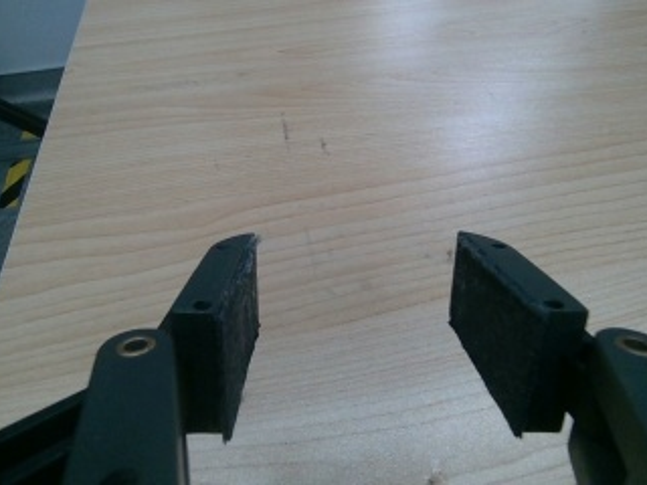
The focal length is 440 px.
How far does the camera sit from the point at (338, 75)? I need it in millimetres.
It's 312 millimetres away.

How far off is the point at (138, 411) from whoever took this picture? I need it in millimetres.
Depth: 55 millimetres.

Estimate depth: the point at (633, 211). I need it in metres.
I'd estimate 0.228 metres.

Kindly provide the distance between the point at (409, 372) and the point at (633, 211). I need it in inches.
They're about 6.0 inches apart.

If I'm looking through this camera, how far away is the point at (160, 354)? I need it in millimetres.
It's roughly 66 millimetres from the lens.

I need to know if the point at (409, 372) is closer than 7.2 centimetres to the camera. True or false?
false

